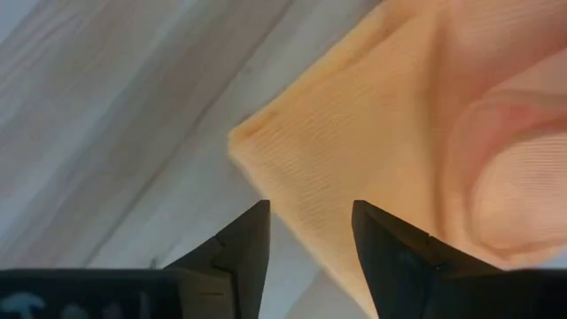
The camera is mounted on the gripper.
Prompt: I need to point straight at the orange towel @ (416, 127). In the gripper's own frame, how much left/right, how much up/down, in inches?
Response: right: 2.3 inches / up: 0.8 inches

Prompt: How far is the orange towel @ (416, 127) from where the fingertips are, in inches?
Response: 3.1 inches

